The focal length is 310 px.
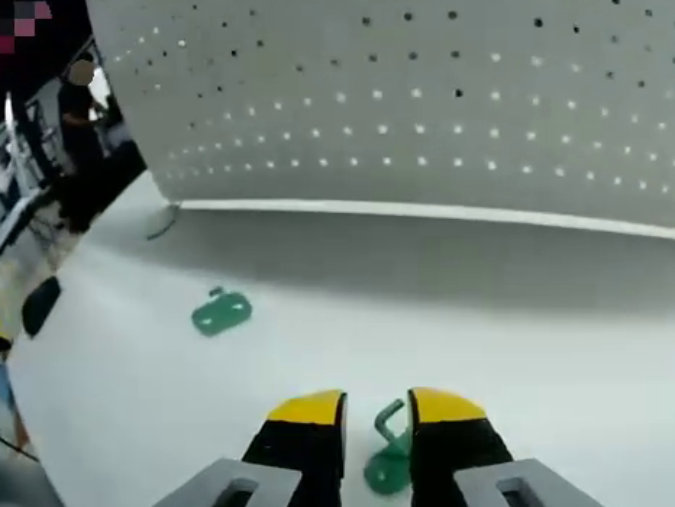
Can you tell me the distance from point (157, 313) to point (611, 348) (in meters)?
0.340

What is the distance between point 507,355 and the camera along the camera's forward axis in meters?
0.145

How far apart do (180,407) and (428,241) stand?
0.214m

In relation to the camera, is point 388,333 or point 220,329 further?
point 220,329

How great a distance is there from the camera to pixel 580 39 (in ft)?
0.330

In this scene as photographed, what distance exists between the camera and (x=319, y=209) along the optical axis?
0.274m

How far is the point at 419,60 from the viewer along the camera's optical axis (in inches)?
6.05

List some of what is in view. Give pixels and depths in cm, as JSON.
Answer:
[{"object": "white tabletop", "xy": [603, 367], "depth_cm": 11.7}, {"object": "upright white perforated pegboard", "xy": [458, 63], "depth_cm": 14.6}]

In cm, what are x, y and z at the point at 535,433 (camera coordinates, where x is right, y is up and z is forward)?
(9.5, -9.3, 11.1)

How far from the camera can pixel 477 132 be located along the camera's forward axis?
0.573ft

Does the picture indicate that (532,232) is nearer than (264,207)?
Yes

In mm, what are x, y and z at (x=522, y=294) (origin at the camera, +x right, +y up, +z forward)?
(116, -27, 168)

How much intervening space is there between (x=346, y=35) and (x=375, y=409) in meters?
0.218

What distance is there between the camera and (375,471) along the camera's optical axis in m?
0.117

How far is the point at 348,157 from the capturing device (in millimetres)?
225

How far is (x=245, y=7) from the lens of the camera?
0.155 meters

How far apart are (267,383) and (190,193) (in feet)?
0.817

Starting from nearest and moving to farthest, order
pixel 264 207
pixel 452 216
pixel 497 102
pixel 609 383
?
1. pixel 609 383
2. pixel 497 102
3. pixel 452 216
4. pixel 264 207
